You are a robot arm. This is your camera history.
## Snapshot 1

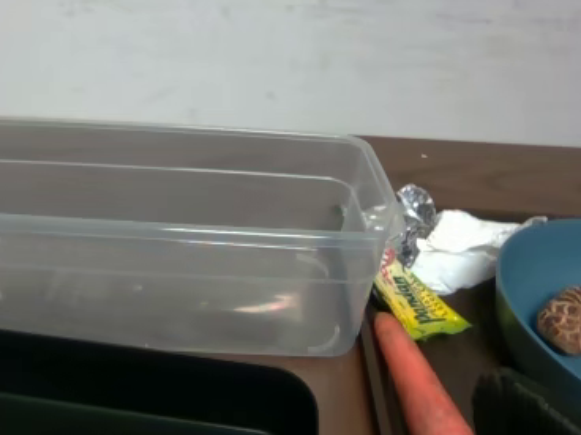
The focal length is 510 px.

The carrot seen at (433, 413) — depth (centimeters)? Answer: 26.5 cm.
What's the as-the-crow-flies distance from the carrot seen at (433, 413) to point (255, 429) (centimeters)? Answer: 9.1 cm.
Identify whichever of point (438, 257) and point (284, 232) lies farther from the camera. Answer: Point (438, 257).
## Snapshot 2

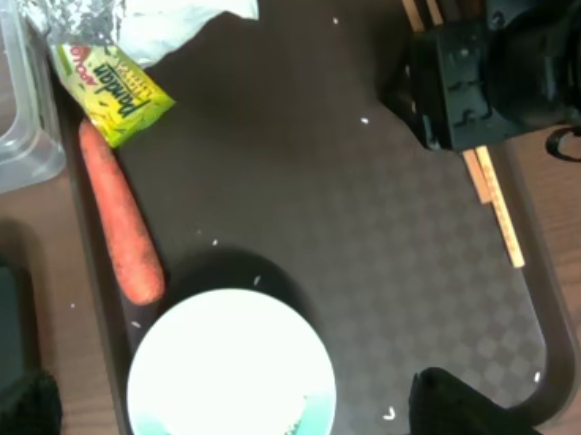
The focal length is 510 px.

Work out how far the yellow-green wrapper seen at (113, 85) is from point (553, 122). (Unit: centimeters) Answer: 27.4 cm.
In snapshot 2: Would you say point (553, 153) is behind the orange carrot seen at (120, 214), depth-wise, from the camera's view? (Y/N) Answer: Y.
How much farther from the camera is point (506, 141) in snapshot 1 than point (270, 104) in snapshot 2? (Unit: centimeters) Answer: 27.4 cm.
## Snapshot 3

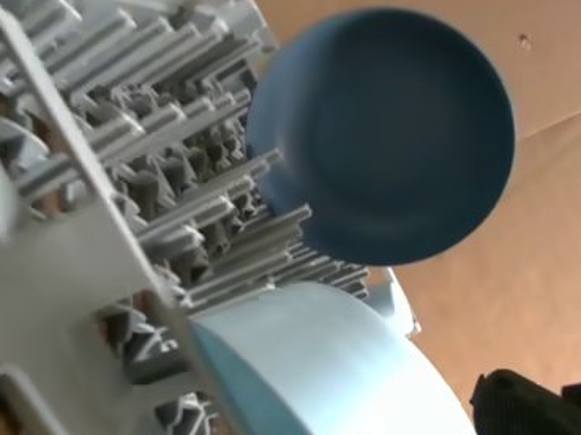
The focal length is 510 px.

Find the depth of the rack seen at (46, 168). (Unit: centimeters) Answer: 16.3 cm.
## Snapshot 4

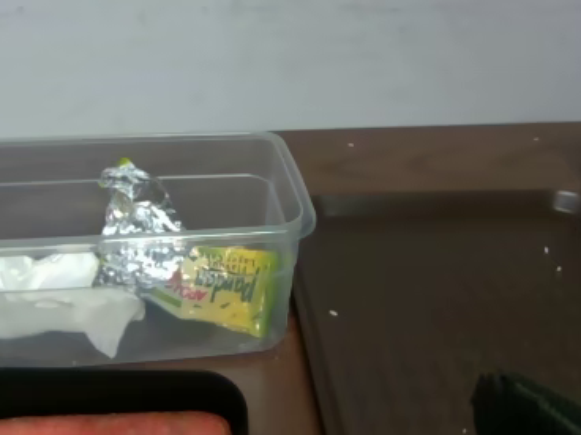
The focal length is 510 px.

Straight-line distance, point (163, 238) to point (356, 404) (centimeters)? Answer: 14.2 cm.
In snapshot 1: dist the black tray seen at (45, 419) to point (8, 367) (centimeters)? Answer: 3.4 cm.
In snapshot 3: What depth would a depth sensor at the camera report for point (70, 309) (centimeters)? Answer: 17.0 cm.
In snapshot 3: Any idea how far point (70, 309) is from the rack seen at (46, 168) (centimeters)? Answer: 4.9 cm.
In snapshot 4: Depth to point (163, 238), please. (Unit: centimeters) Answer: 24.9 cm.
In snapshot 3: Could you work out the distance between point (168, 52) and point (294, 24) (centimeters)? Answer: 38.7 cm.
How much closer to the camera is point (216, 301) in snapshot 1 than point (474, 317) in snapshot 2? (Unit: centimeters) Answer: 7.3 cm.
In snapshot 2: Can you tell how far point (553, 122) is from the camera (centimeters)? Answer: 26.3 cm.
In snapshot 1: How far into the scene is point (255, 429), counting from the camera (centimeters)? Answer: 26.9 cm.
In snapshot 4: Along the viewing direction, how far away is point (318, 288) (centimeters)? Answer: 37.4 cm.
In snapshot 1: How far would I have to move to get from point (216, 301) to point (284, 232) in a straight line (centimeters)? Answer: 6.2 cm.
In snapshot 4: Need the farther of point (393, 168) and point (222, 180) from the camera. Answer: Point (393, 168).
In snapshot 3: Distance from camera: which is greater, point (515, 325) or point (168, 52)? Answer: Point (515, 325).
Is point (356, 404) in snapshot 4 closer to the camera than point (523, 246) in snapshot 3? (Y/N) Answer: Y.
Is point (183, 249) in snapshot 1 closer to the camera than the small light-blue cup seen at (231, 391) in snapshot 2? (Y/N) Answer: Y.
